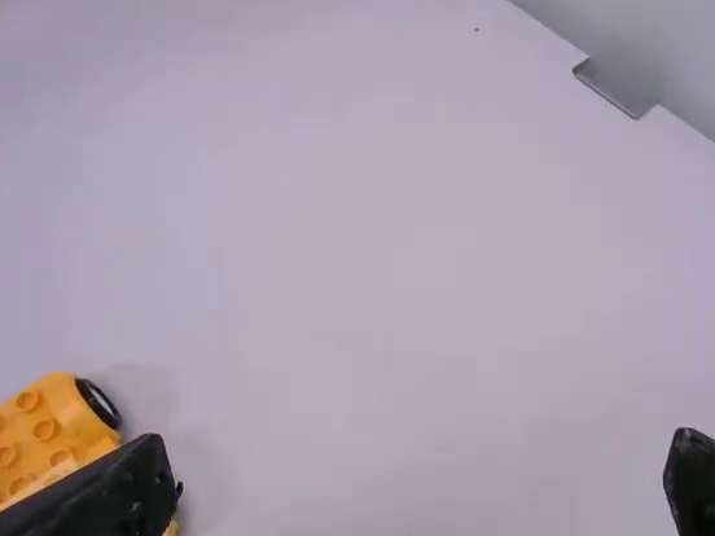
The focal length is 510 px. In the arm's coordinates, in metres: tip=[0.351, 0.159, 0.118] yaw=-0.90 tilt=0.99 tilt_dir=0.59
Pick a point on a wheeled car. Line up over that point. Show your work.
Wheeled car: pixel (51, 430)
Spot straight below the gripper: (383, 525)
Error right in the picture ~ -0.135 m
Error up in the picture ~ 0.031 m
Picture right, in the arm's axes = (cos(yaw), sin(yaw)) = (cos(-0.90), sin(-0.90)) = (0.622, -0.783)
Picture up, in the arm's axes = (-sin(yaw), cos(yaw)) = (0.783, 0.622)
Move = error right * picture right + error up * picture up = -0.135 * (0.622, -0.783) + 0.031 * (0.783, 0.622) = (-0.060, 0.125) m
Goal = tip + move = (0.351, 0.159) + (-0.060, 0.125) = (0.291, 0.284) m
Distance to move = sqrt((-0.060)**2 + 0.125**2) = 0.139 m
Lined up already (within 0.02 m)? 0.139 >= 0.02, so no
